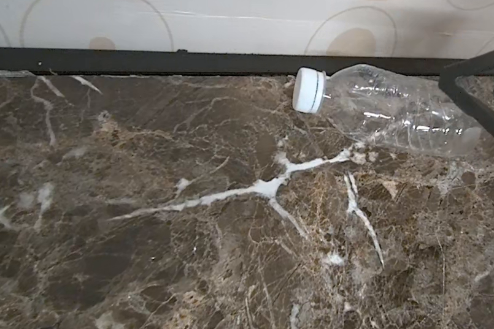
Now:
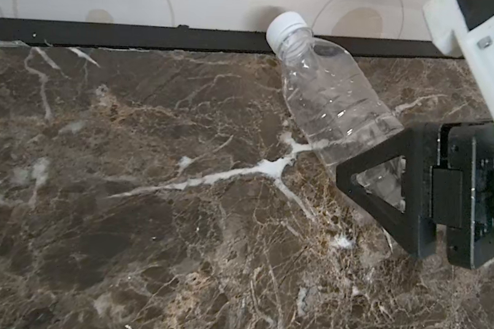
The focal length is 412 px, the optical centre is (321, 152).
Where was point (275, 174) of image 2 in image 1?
[269, 194]
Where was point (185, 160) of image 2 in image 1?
[182, 182]
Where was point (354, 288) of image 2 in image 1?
[346, 304]
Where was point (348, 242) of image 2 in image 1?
[341, 259]
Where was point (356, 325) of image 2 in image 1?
out of view
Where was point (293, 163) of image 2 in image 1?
[287, 183]
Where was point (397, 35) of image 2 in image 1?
[390, 54]
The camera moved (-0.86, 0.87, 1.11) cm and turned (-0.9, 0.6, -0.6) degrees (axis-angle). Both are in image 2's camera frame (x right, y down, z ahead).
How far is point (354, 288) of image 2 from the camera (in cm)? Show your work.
Same point in image 1: (346, 304)
Lens distortion: small, but non-square pixels can throw off triangulation
Depth: about 26.7 cm
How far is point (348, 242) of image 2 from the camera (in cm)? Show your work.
Same point in image 1: (341, 259)
Lens distortion: small, but non-square pixels can throw off triangulation
Depth: about 28.1 cm
